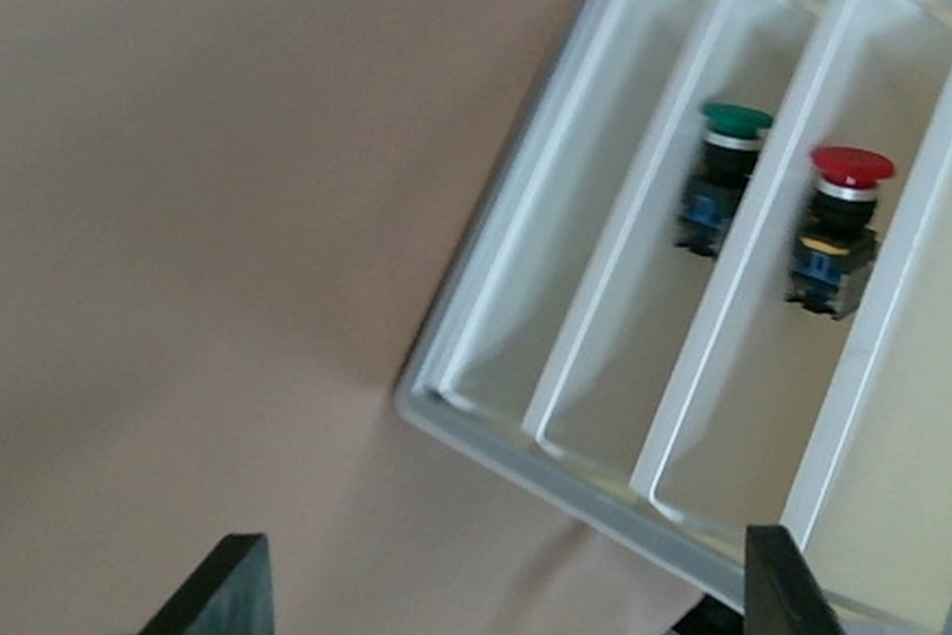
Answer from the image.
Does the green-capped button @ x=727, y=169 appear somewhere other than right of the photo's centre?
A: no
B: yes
A
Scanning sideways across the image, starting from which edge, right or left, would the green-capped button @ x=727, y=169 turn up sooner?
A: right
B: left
A
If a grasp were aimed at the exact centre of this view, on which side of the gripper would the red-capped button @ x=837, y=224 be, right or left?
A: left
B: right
B
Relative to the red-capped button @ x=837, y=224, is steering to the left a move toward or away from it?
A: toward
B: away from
B
